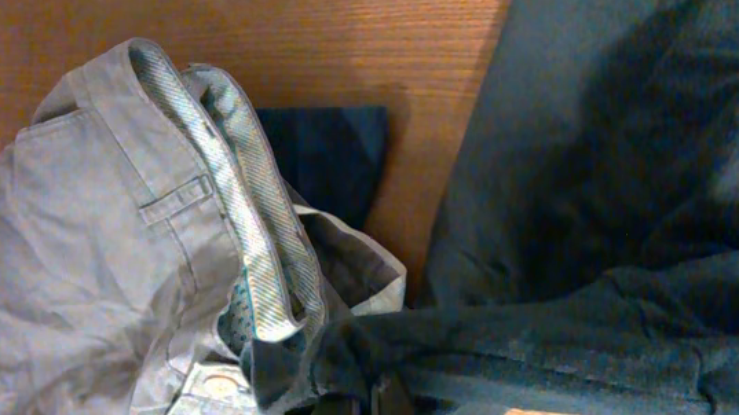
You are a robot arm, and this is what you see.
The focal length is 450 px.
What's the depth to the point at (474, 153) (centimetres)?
26.6 centimetres
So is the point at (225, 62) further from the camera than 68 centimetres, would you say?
nope
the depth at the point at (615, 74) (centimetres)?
24.0 centimetres
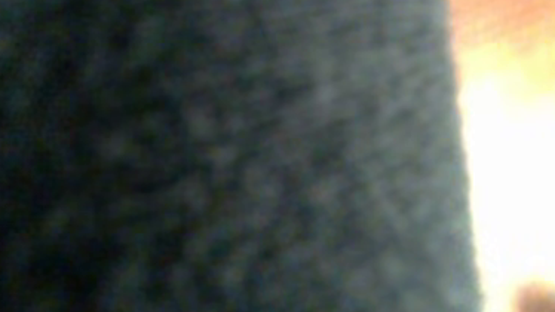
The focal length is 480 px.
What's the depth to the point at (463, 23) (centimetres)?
34.0 centimetres
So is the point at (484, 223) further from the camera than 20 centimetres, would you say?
yep
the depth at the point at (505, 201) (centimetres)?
39.8 centimetres
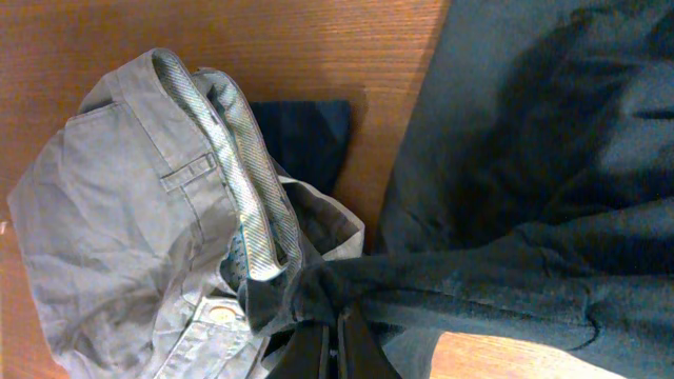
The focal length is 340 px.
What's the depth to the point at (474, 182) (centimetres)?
25.0 centimetres
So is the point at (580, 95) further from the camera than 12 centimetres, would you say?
yep
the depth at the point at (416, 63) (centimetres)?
26.7 centimetres
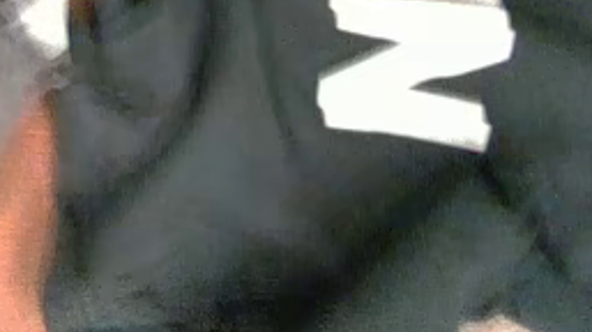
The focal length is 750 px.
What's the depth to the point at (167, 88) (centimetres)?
34.9 centimetres
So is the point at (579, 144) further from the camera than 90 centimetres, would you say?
nope
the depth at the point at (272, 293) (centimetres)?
38.2 centimetres
